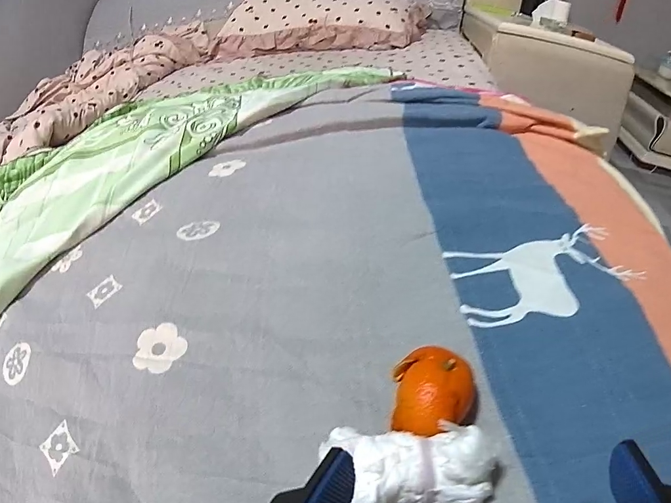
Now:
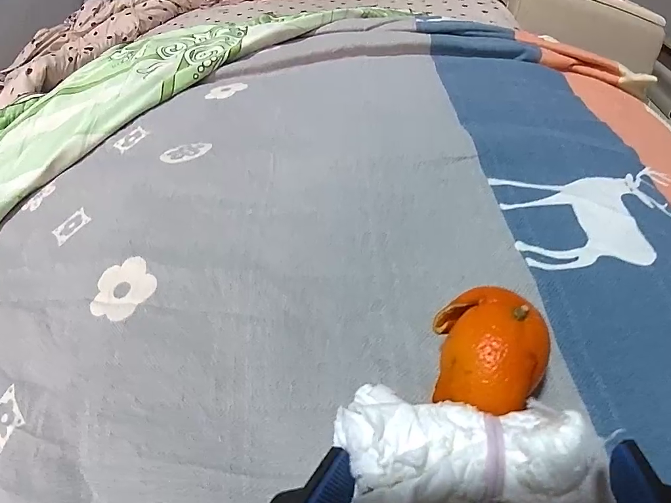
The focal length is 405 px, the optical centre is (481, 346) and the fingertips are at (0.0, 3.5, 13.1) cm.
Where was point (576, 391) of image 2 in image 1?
[500, 419]
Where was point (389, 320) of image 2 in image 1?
[364, 371]
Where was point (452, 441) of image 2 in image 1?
[398, 455]
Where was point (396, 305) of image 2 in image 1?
[370, 360]
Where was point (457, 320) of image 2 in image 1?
[406, 371]
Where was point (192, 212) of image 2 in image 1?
[210, 286]
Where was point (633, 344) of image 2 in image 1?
[550, 381]
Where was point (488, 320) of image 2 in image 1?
[424, 371]
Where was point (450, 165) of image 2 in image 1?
[413, 240]
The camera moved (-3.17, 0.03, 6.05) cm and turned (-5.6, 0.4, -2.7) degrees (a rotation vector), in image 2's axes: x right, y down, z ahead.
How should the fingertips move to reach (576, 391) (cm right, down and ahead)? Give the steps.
Same point in image 1: (500, 419)
Lens distortion: small
With the camera's turn undone = (500, 419) rotated by (5.6, -0.4, 2.7) degrees = (494, 379)
Parallax in x = 494 - 576 = -82 px
Pixels from centre = 494 - 481 = 13 px
Depth = (focal length * move right - pixels from centre * move ahead) / parallax = (405 * (-3.17) - 13 * 6.05) / (-82) = (-1283.85 - 78.65) / (-82) = -1362.5 / (-82) = 16.6 cm
Right of the camera = (x - centre x) * depth / focal length = (576 - 481) * 16.6 / 405 = 3.9 cm
Down from the camera = (y - centre y) * depth / focal length = (391 - 346) * 16.6 / 405 = 1.8 cm
Offset = (right, down, depth) - fingertips = (3.9, 1.8, 16.6) - (0.0, 3.5, 13.1) = (3.9, -1.7, 3.5) cm
Between the fingers? no
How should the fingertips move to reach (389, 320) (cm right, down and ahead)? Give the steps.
Same point in image 1: (364, 371)
Lens distortion: too large to triangulate
Estimated depth: about 17.5 cm
Right of the camera = (x - centre x) * depth / focal length = (389 - 481) * 17.5 / 405 = -4.0 cm
Down from the camera = (y - centre y) * depth / focal length = (320 - 346) * 17.5 / 405 = -1.1 cm
Offset = (right, down, depth) - fingertips = (-4.0, -1.1, 17.5) - (0.0, 3.5, 13.1) = (-4.0, -4.6, 4.4) cm
Between the fingers? no
